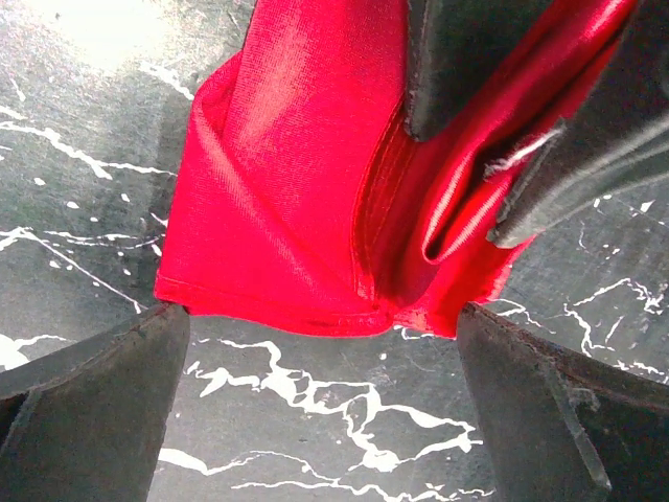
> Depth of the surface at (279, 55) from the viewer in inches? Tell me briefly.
Estimated at 5.2 inches.
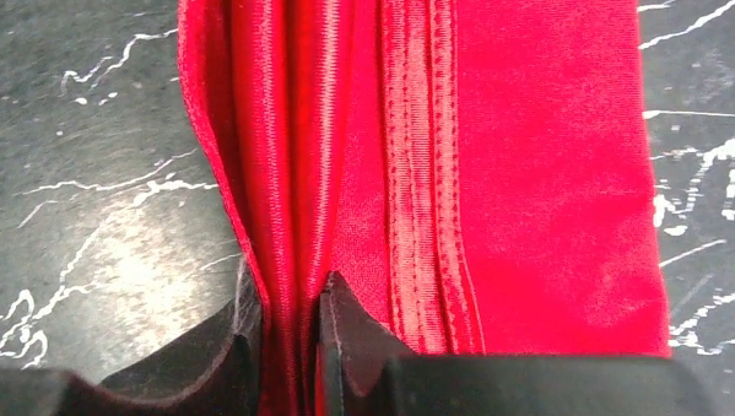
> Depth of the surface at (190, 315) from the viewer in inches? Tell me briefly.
Estimated at 6.2 inches.
